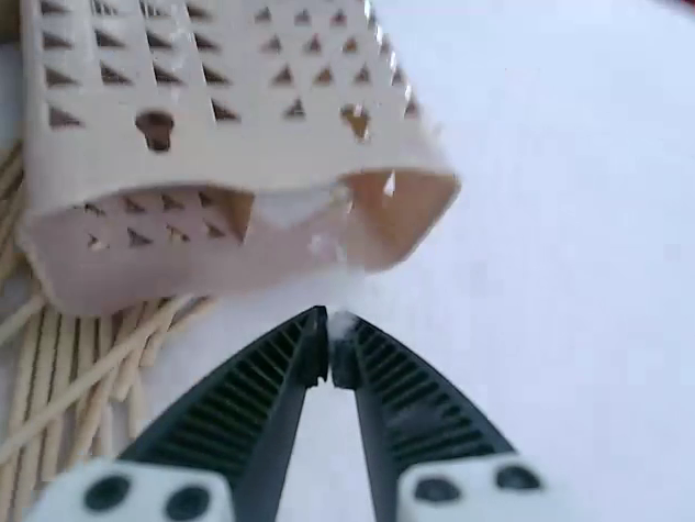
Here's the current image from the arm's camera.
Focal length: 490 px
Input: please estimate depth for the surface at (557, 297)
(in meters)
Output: About 0.26 meters.
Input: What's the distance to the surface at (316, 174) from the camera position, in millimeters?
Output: About 149 millimeters.
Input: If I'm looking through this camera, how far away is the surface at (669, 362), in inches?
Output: About 10 inches.
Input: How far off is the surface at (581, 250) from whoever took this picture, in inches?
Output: About 11 inches.
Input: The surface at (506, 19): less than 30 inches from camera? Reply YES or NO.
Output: YES.
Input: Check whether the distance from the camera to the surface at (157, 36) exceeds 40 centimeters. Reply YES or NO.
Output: NO.
